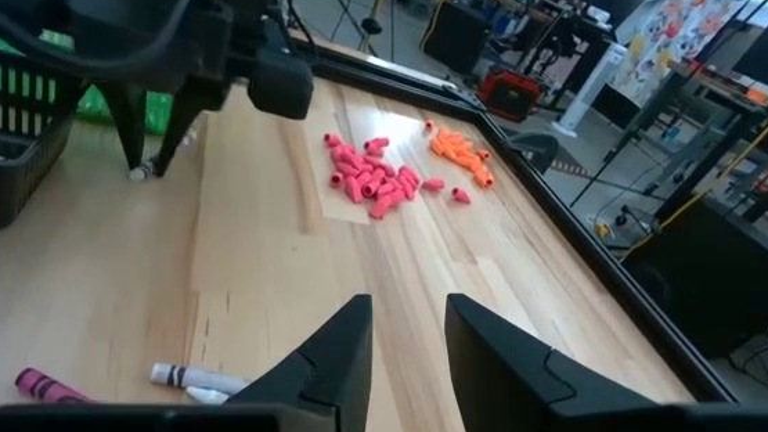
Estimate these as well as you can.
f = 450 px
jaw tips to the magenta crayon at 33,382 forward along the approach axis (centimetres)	5.0
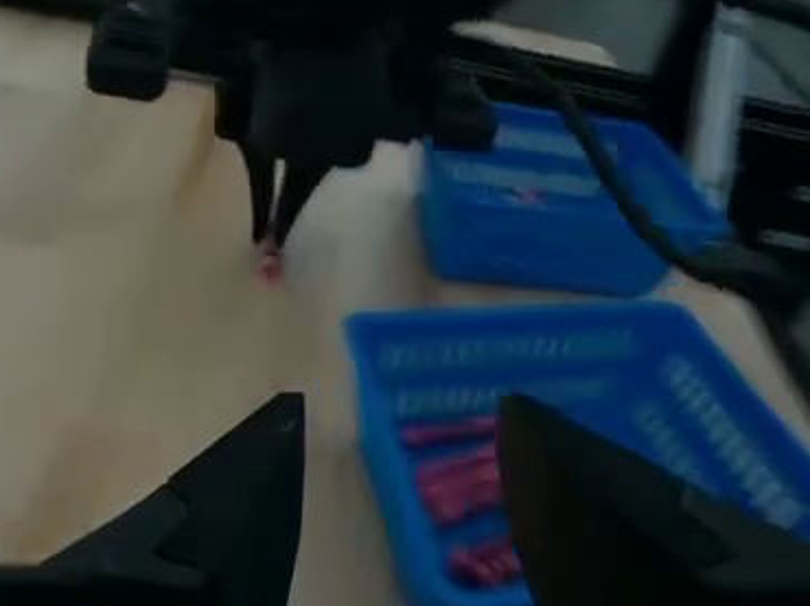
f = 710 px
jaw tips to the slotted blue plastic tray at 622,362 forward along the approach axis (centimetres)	19.0
